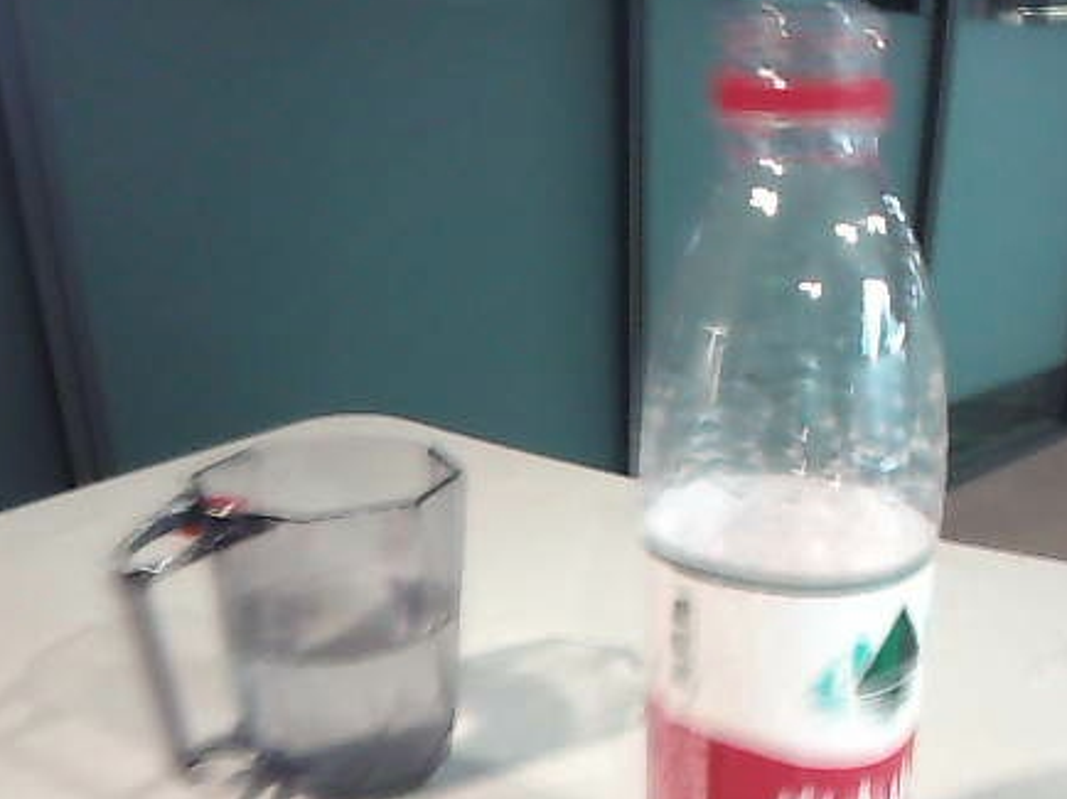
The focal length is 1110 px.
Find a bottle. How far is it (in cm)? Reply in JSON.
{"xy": [795, 377], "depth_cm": 20.5}
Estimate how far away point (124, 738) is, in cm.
39.9
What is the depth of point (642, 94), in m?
1.945
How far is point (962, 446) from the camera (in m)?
3.165
